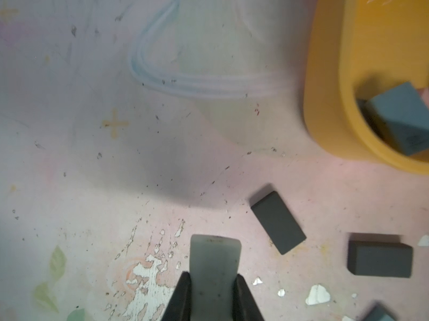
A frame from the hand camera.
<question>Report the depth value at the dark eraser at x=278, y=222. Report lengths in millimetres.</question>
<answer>149 millimetres.</answer>
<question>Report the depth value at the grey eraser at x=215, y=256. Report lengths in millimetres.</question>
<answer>83 millimetres.</answer>
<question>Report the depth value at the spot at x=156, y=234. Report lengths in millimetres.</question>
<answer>159 millimetres.</answer>
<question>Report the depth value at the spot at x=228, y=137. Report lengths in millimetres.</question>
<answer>158 millimetres.</answer>
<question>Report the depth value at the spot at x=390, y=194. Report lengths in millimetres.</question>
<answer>155 millimetres.</answer>
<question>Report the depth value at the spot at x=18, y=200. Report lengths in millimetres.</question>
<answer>161 millimetres.</answer>
